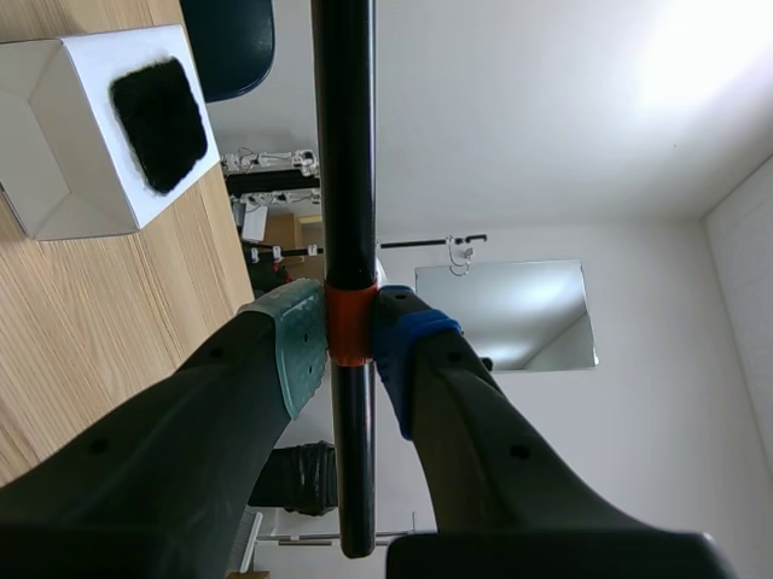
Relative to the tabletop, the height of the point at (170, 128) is 8.6cm.
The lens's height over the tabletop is 26.8cm.
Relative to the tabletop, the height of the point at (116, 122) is 8.3cm.
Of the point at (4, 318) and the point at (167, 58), the point at (4, 318) is lower.
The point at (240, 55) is 3.6cm above the tabletop.
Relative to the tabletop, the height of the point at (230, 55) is 2.6cm.
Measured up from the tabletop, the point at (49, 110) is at 5.6cm.
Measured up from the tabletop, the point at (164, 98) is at 8.7cm.
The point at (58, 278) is 0.0cm above the tabletop.
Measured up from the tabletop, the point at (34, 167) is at 3.1cm.
